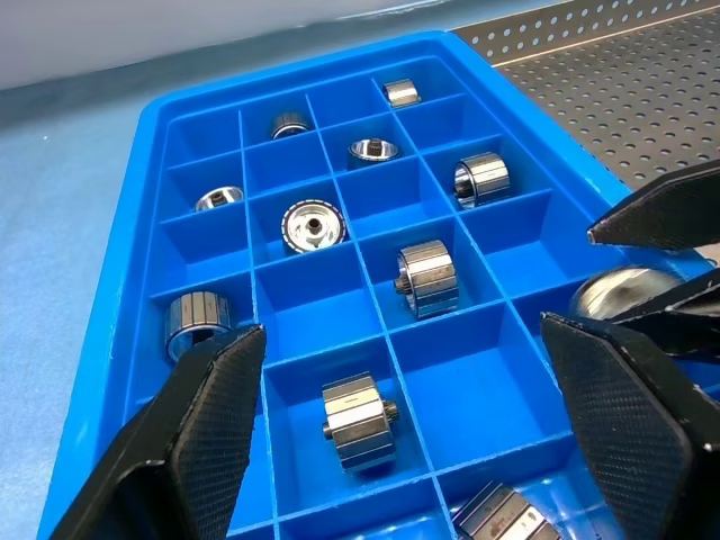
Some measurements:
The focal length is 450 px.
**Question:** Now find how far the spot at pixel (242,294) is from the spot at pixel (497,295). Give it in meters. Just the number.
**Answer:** 0.121

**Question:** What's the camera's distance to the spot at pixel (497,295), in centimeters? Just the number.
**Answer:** 19.2

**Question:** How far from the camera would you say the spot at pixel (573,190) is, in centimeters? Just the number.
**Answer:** 20.0

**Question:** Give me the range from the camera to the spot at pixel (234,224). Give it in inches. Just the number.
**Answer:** 10.0

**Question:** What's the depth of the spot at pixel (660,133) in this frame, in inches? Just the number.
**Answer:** 14.0

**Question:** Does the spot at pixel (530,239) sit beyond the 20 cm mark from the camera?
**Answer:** Yes

